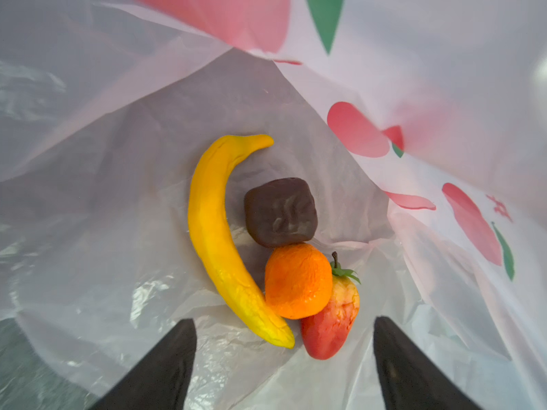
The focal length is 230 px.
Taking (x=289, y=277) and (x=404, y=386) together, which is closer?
(x=404, y=386)

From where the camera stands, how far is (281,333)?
0.637ft

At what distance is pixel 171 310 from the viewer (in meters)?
0.19

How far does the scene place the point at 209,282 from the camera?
0.20 meters

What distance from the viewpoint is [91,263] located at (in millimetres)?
166

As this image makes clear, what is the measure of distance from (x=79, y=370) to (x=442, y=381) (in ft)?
0.70

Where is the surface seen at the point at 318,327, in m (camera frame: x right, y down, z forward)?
(0.039, 0.097, 0.198)

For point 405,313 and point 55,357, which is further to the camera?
point 405,313

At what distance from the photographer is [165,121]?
0.621ft

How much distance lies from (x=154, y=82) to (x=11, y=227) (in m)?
0.13

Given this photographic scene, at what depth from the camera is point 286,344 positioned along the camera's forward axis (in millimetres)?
200

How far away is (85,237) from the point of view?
0.542 ft

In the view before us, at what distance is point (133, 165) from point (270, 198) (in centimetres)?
10.7

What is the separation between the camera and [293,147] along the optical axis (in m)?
0.24

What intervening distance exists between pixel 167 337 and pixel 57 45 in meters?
0.20

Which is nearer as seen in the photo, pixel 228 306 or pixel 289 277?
pixel 289 277

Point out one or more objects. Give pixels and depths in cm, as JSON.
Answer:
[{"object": "dark brown fruit", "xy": [279, 212], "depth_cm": 17.8}, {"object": "banana", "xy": [221, 241], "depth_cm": 17.5}, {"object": "strawberry", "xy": [331, 319], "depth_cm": 19.7}]

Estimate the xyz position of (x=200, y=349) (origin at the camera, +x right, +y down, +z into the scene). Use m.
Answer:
(-0.059, 0.111, 0.192)
